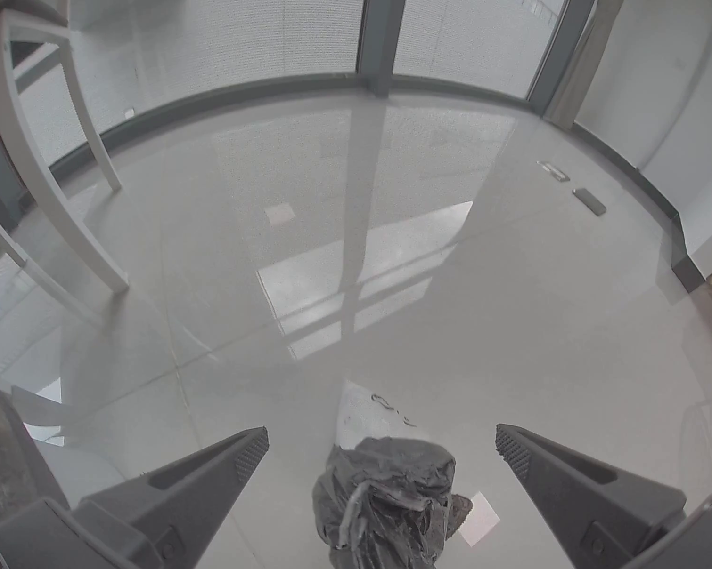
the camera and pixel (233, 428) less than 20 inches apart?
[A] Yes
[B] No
[A] Yes

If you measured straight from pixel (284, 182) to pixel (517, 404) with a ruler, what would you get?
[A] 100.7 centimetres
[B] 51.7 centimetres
[B] 51.7 centimetres

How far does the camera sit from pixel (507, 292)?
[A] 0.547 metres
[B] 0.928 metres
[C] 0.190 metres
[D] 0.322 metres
[D] 0.322 metres

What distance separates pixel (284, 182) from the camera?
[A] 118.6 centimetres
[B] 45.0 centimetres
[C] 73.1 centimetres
[B] 45.0 centimetres

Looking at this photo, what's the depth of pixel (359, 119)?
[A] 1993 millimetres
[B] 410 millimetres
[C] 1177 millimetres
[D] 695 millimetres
[D] 695 millimetres

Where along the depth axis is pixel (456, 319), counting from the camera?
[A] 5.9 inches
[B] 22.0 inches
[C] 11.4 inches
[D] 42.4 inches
[C] 11.4 inches

